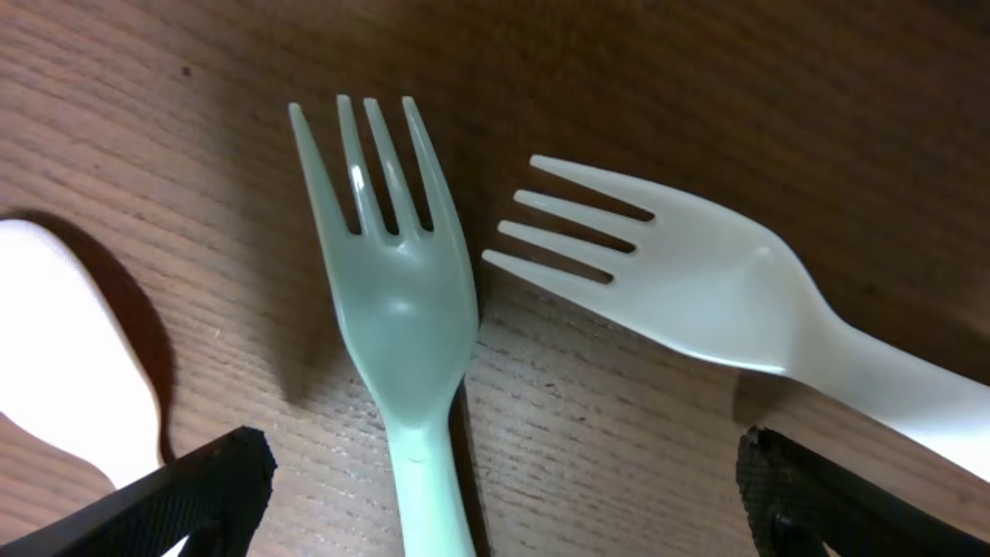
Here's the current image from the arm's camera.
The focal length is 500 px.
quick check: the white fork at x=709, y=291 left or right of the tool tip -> Right.
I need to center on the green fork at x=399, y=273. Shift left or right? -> Left.
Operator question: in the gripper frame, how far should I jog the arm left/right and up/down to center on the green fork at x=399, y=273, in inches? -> 0.7 in to the left / 1.3 in up.
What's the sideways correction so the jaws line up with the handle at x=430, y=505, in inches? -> 0.5 in to the left.
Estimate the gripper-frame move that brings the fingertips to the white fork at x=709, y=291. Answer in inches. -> 1.5 in to the right / 1.2 in up / 0.3 in forward.
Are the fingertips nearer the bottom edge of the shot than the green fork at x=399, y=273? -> Yes.
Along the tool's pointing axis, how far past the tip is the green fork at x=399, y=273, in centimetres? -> ~0.9 cm.
